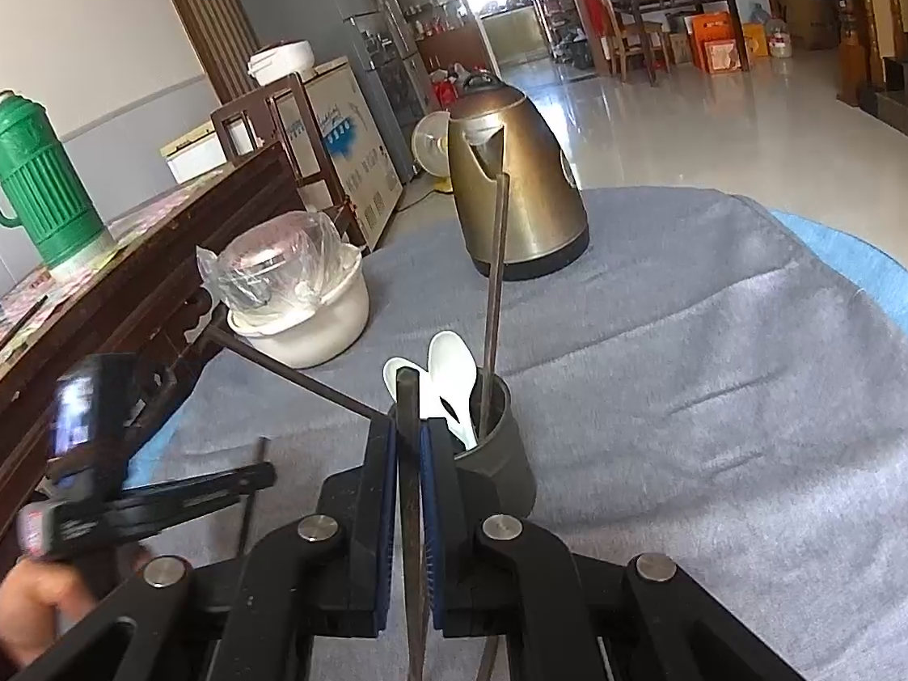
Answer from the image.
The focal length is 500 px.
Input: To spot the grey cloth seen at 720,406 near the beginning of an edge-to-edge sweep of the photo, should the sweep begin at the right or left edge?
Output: right
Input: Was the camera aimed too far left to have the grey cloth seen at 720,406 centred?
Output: yes
